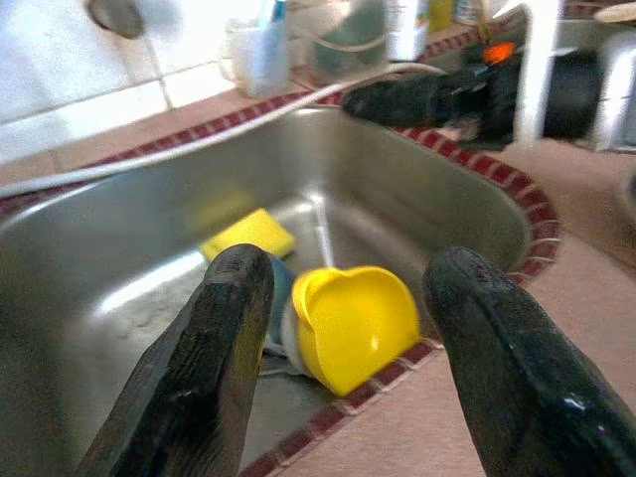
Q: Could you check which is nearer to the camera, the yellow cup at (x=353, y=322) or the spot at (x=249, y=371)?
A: the spot at (x=249, y=371)
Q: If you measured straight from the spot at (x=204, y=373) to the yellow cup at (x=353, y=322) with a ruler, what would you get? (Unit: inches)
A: 11.3 inches
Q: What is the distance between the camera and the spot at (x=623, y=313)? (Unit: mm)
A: 219 millimeters
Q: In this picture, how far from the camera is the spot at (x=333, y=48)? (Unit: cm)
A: 43.0 centimeters
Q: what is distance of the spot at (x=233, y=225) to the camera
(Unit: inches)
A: 19.2 inches
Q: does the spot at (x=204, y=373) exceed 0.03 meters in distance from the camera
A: yes
